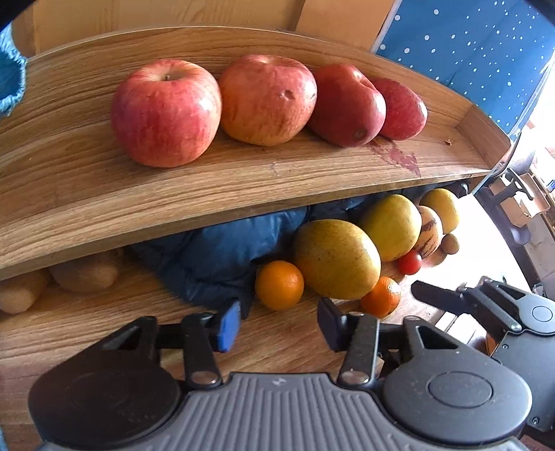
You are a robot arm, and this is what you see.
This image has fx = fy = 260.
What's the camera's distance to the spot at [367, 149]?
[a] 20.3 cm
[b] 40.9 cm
a
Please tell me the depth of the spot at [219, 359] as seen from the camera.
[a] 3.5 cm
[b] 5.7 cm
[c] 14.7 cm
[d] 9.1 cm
c
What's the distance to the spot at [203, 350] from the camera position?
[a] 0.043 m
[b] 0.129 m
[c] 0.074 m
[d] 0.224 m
c
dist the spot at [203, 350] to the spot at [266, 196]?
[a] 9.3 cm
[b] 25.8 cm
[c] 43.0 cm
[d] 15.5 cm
a
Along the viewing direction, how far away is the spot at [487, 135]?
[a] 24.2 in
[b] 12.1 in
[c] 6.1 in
b
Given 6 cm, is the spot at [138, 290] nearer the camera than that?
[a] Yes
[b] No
b
